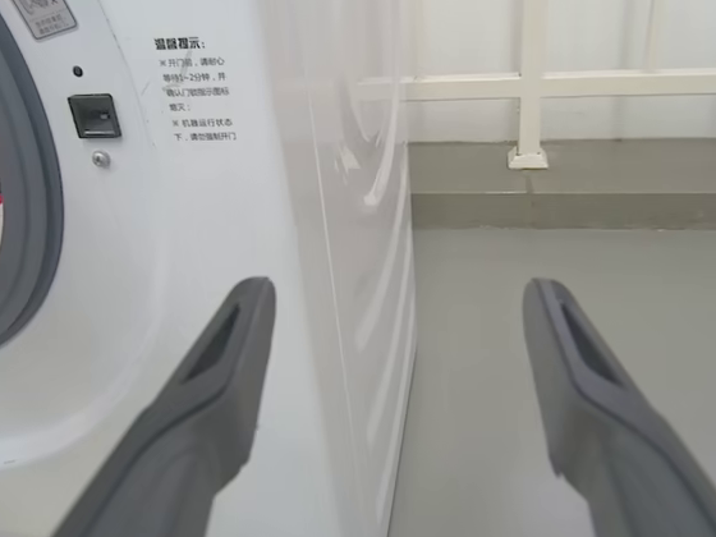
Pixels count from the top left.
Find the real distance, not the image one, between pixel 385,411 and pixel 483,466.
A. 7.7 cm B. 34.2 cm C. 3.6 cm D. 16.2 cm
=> D
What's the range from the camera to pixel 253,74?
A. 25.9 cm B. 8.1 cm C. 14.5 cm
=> A
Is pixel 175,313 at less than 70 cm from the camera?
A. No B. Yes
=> B
